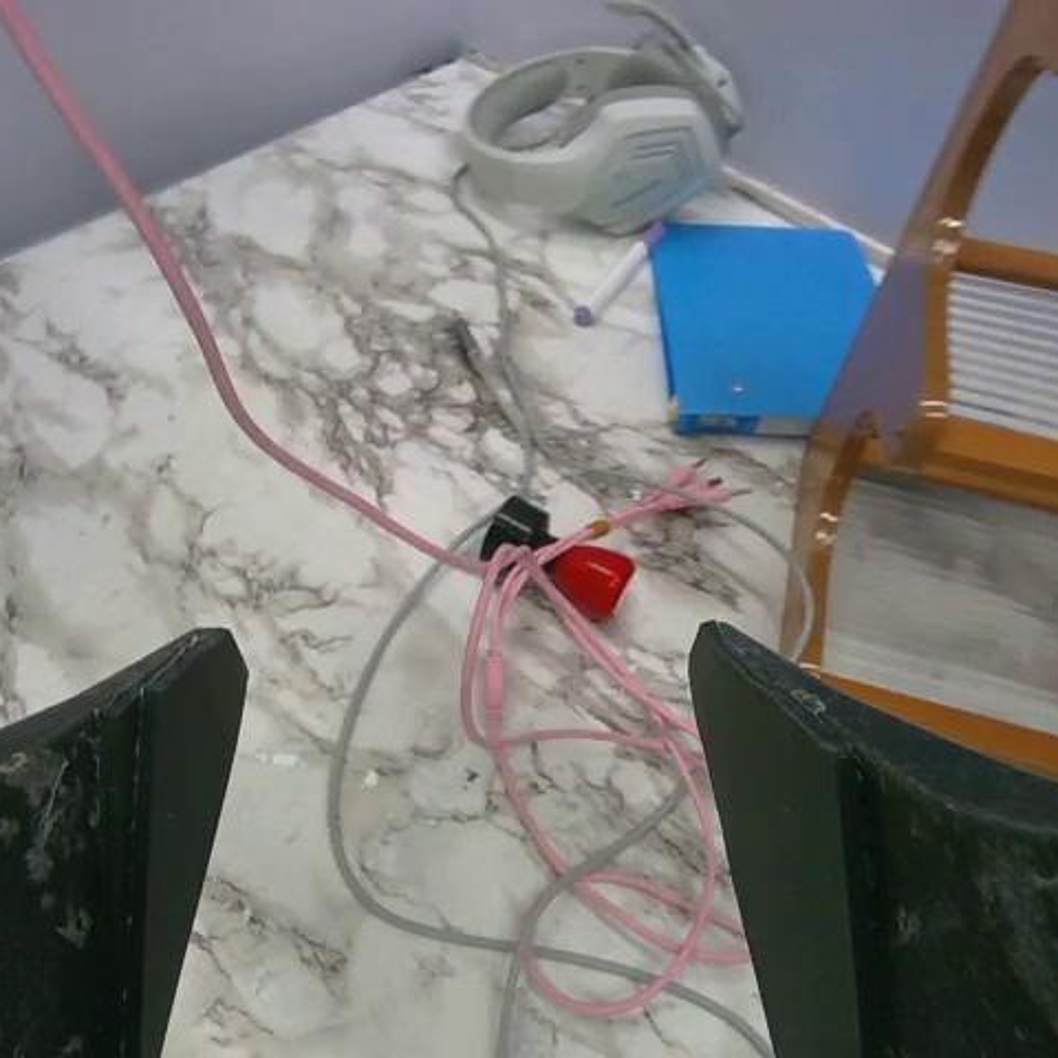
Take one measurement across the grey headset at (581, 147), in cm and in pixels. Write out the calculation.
True span ≈ 18.4 cm
Endpoints: (505, 200), (712, 58)
Span in pixels = sqrt((712 - 505)^2 + (200 - 58)^2) = 251 px
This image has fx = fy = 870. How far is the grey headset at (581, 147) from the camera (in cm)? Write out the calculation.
Distance from the camera = focal length * true span / span in pixels = 870 * 18.4 / 251 = 63.8 cm
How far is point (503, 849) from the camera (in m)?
0.385
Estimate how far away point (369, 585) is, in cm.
46.6
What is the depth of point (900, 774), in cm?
8.0
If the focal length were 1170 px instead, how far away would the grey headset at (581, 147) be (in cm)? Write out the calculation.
Distance from the camera = focal length * true span / span in pixels = 1170 * 18.4 / 251 = 85.8 cm
